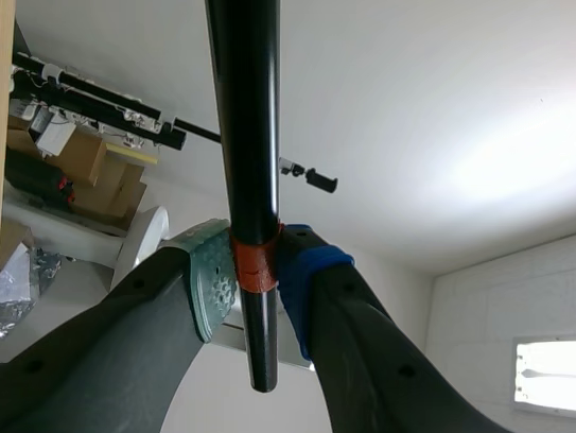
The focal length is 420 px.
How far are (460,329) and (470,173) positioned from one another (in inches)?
40.95

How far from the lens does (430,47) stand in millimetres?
1109

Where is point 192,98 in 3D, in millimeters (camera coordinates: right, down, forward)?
(-360, -446, 1580)

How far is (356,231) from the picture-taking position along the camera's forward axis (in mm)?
2310

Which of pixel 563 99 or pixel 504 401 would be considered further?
pixel 504 401

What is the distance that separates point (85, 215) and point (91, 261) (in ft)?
0.921

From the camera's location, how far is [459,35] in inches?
41.42

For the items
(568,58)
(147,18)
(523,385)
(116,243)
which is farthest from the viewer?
(116,243)

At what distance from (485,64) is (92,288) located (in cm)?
198.9

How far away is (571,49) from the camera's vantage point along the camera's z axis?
0.996 meters

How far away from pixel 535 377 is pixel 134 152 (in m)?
2.044

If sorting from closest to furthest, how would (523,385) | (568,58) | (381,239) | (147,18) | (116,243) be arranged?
(568,58), (147,18), (523,385), (116,243), (381,239)

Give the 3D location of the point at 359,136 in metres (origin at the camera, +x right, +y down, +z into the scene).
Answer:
(0.263, -0.296, 1.543)

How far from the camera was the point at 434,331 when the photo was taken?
241.4cm

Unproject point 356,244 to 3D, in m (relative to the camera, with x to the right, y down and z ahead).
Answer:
(0.410, 0.168, 2.469)

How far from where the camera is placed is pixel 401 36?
110.4 cm

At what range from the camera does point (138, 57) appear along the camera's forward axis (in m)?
1.460

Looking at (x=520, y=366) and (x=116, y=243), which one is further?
(x=116, y=243)

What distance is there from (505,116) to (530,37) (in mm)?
287

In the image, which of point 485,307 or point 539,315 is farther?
point 485,307

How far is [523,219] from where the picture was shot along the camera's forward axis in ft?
5.660

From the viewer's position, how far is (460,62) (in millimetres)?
1123

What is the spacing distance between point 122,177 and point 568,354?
2128 millimetres
